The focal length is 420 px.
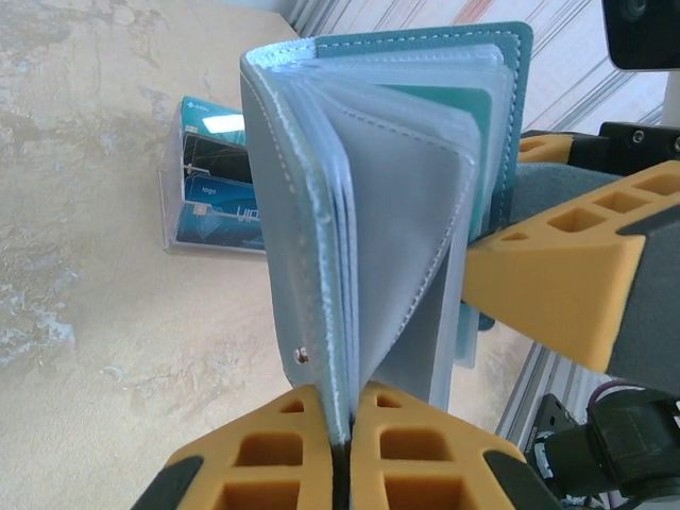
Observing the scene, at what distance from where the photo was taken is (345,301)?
0.070m

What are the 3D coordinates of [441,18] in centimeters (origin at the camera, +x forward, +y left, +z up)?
(66.9, -17.2, 38.0)

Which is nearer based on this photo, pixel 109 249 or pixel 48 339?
pixel 48 339

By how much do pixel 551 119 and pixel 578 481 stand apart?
0.489m

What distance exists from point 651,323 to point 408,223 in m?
0.067

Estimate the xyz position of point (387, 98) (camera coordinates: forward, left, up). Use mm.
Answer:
(79, -10, 29)

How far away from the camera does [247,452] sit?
0.231 feet

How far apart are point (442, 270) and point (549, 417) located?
527 millimetres

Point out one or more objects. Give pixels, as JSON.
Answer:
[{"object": "clear tray", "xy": [171, 227]}]

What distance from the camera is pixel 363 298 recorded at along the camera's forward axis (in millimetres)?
77

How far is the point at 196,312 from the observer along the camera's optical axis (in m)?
0.327

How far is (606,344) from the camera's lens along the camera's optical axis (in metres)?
0.096

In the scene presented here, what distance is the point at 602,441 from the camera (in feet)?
1.247

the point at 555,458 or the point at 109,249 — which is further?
the point at 555,458

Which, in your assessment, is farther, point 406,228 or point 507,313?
point 507,313

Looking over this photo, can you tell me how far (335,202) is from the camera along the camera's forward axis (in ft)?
0.212

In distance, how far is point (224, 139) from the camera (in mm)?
378

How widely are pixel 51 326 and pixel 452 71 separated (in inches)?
11.22
